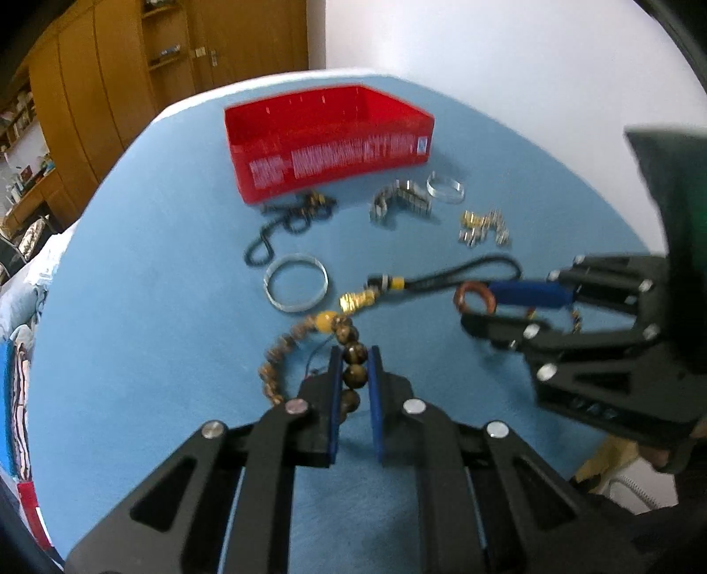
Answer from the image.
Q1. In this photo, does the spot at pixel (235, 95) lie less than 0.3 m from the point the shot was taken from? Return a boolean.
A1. false

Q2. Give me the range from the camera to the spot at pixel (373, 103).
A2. 0.387 m

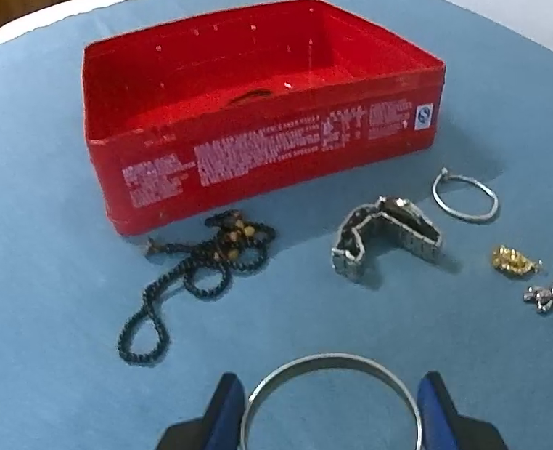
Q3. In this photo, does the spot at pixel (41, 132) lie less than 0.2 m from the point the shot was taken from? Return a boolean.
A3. false

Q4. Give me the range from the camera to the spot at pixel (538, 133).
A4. 0.347 m

